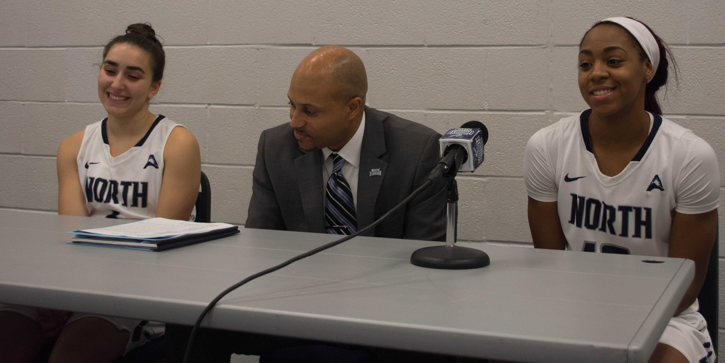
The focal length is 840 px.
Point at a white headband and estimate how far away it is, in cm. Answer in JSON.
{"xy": [641, 38], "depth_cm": 204.4}
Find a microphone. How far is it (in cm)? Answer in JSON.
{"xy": [461, 149], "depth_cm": 153.8}
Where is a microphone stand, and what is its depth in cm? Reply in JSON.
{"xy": [450, 247], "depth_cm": 160.8}
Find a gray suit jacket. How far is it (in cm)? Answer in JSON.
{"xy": [375, 192], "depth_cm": 216.8}
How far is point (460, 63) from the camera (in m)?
2.744
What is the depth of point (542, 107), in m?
2.682
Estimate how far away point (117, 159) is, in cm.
244.3
